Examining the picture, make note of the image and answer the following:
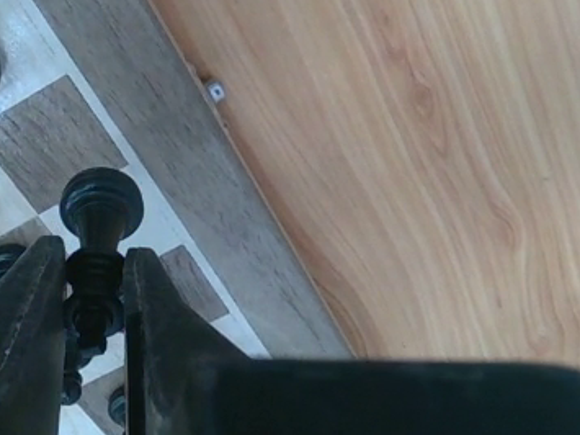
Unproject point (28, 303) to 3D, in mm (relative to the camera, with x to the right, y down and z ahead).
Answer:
(-38, 13, 97)

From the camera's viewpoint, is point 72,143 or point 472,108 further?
point 472,108

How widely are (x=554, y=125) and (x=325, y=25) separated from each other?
85 mm

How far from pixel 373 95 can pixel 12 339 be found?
15.9 centimetres

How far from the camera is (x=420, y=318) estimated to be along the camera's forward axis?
10.91 inches

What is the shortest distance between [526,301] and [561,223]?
0.034 meters

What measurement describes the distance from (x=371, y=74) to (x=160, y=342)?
0.149 metres

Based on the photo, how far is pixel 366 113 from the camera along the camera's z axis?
22.5 centimetres

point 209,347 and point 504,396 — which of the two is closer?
point 504,396

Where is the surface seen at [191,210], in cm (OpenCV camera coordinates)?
(-2.8, -0.2, 19.9)

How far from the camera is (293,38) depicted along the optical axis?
0.676 ft

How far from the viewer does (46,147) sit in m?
0.177

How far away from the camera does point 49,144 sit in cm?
17.7

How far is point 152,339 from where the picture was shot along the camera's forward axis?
88 millimetres

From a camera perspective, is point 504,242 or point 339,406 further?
point 504,242

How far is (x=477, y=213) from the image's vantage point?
0.257 m

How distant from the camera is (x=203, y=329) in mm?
94

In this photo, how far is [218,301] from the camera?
219 millimetres

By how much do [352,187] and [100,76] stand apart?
0.098m

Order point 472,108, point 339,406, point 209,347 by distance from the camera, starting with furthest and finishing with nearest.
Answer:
point 472,108, point 209,347, point 339,406

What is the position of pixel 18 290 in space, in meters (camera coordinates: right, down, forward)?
(-0.042, 0.012, 0.104)

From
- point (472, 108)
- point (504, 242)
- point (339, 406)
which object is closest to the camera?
point (339, 406)

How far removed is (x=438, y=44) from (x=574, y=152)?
6.5cm
